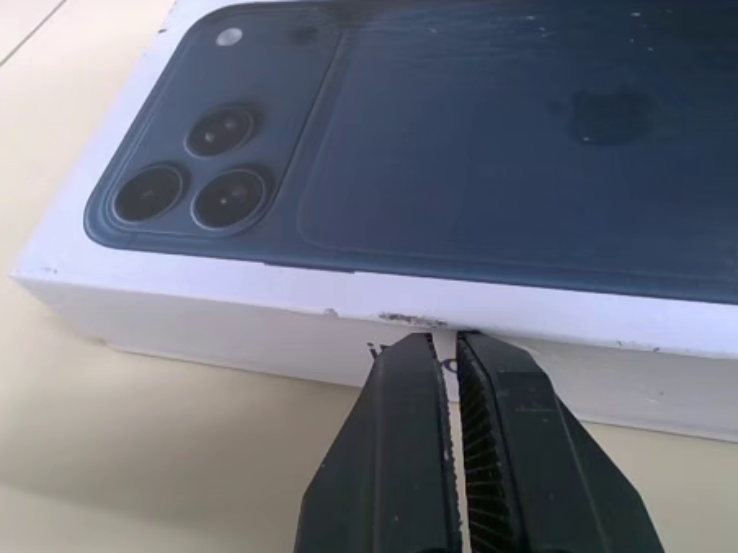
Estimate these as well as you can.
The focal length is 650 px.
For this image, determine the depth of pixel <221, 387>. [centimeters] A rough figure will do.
14 cm.
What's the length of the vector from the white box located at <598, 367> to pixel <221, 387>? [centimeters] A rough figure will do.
8 cm.
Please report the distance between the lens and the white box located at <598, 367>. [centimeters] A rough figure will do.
10 cm.
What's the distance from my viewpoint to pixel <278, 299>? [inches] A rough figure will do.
4 in.
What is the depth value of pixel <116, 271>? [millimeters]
125 mm.
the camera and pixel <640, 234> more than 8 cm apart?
Yes.
